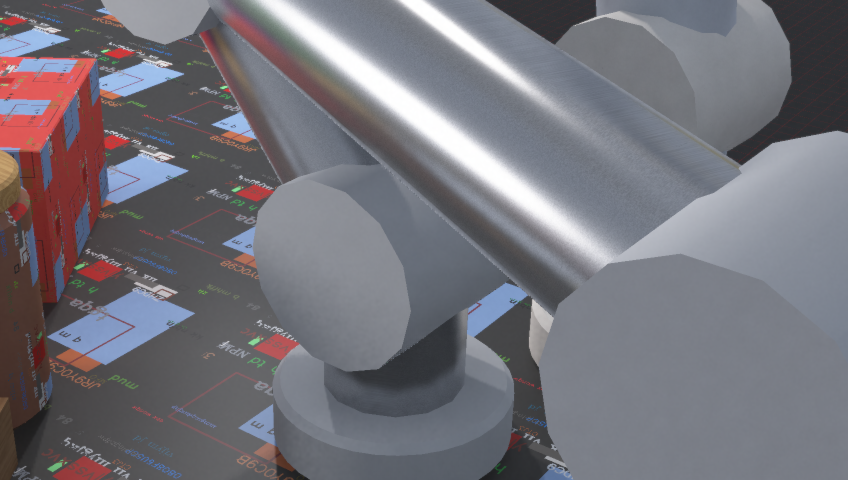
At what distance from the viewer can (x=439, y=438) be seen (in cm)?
62.2

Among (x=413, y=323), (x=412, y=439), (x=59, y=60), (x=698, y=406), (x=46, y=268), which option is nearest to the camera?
(x=698, y=406)

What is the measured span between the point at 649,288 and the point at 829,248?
4.7 centimetres

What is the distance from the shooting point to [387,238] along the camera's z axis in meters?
0.563

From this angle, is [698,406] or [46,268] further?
[46,268]

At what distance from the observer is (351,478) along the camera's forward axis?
0.625m

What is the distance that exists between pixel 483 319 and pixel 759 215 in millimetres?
464

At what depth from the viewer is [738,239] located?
1.056 feet

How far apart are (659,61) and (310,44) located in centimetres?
20.1

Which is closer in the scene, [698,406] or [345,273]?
[698,406]

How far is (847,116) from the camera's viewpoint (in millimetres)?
2861

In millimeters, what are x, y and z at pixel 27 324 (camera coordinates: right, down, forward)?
(-203, 43, 656)

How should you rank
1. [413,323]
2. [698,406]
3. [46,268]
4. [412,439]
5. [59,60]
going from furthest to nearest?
1. [59,60]
2. [46,268]
3. [412,439]
4. [413,323]
5. [698,406]

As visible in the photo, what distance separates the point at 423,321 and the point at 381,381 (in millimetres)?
56

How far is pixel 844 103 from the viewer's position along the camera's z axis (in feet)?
9.622

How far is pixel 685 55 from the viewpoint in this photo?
0.619 meters

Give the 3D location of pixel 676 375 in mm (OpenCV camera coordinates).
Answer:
(65, 35, 328)

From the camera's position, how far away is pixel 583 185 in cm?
38.5

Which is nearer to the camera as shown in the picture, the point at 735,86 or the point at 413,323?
the point at 413,323

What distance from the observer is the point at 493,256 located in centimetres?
42.3

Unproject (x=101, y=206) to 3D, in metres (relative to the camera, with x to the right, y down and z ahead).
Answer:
(-0.229, -0.024, 0.911)

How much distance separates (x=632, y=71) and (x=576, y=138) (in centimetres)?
24.8

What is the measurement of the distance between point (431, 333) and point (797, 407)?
1.057 feet
